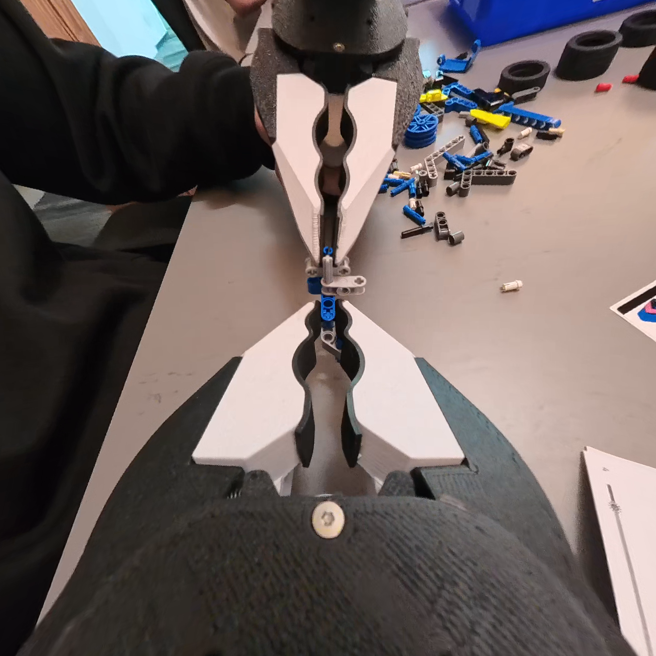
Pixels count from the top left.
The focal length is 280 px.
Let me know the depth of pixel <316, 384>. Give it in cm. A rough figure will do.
17 cm
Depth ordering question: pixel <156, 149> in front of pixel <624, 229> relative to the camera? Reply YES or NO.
NO
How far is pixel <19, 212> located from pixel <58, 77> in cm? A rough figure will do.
13 cm
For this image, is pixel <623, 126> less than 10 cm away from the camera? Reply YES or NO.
NO
